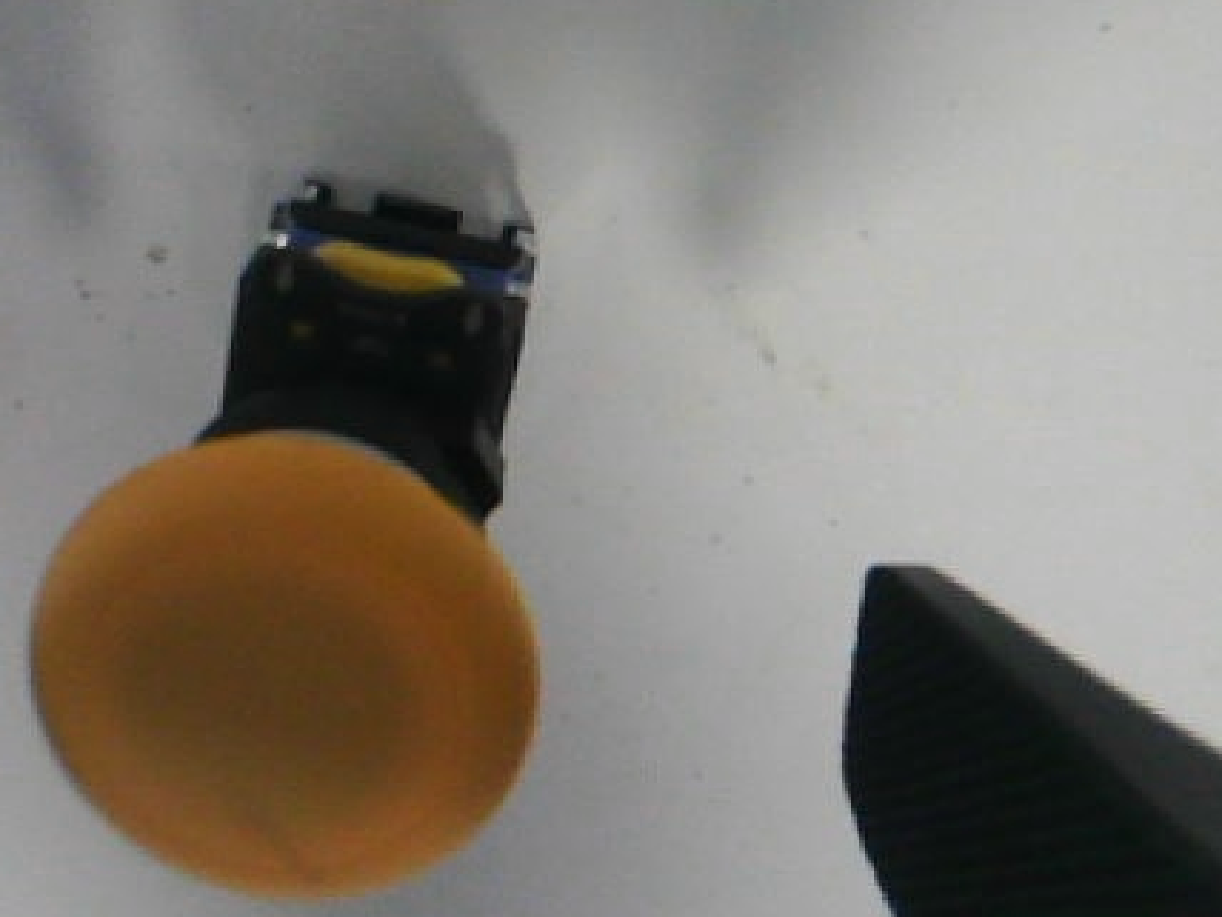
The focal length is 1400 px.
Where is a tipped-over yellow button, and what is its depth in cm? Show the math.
Location: (289, 664)
Endpoints: (35, 664), (535, 664)
Apparent span = 535 - 35 = 500 px
Real span ≈ 3.8 cm
Depth = focal length × real span / apparent span = 1400 × 3.8 / 500 = 10.6 cm
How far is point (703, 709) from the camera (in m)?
0.195
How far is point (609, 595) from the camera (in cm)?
19.1
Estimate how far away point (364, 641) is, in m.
0.102
